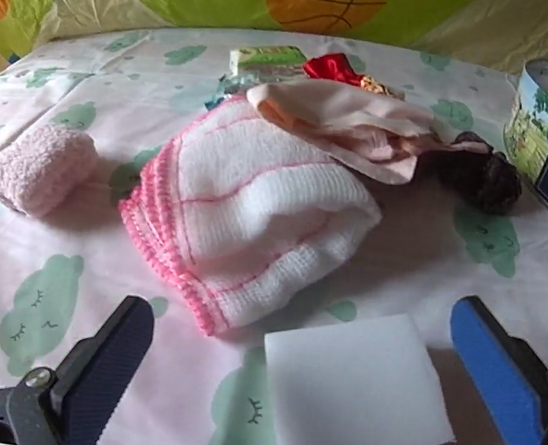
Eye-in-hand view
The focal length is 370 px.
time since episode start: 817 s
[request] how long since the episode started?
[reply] It's been 817 s since the episode started.
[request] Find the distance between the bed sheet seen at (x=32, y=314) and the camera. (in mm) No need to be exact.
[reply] 152mm
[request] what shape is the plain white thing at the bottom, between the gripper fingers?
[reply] It's a roughly square block.
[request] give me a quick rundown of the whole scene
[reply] A gripper with two open fingers is over a pale sheet printed with sleepy green clouds. A plain white block sits between the fingers, with a white knitted item with pink trim just beyond it. Around that are a fuzzy pink bundle, a pale peach cloth, a dark bunched-up item, something shiny and red, a small green box and part of a printed container at the right edge.
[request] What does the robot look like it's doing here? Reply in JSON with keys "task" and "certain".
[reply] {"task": "possibly picking up or placing the white block between the gripper fingers", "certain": false}
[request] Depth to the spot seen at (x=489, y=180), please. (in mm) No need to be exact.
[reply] 198mm
